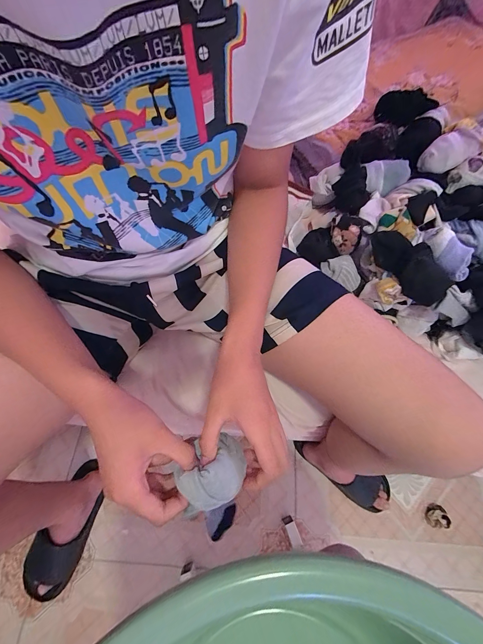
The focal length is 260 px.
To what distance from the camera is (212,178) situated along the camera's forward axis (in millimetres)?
286

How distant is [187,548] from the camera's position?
64.4 centimetres

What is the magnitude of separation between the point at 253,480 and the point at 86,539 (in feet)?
2.24

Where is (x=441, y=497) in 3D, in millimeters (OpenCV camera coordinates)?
(538, 473, 701)

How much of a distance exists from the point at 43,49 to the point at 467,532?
113.8 centimetres

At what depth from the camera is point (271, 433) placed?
10.46 inches

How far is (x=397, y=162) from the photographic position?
0.52 metres

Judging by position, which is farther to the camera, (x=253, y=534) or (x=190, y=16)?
(x=253, y=534)

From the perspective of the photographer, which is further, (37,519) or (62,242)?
(37,519)

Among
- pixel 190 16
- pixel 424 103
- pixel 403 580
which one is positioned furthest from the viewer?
pixel 424 103

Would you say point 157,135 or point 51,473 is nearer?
point 157,135

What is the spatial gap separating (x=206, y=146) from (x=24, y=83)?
5.14 inches

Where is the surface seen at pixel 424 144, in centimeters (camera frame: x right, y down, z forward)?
(38.4, -37.2, 54.4)

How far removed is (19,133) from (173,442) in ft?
0.93

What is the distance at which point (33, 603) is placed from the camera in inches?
24.31

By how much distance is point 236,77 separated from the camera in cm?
19.5

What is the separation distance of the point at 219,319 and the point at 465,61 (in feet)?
3.64

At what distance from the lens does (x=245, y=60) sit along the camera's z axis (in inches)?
7.35

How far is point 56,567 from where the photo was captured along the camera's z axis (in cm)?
61.4

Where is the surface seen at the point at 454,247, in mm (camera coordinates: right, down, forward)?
(331, -116, 404)

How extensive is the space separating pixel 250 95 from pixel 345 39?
96 millimetres

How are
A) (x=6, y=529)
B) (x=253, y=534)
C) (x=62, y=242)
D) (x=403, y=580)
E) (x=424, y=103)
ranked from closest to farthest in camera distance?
1. (x=403, y=580)
2. (x=62, y=242)
3. (x=6, y=529)
4. (x=424, y=103)
5. (x=253, y=534)

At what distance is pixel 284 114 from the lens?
24.9cm
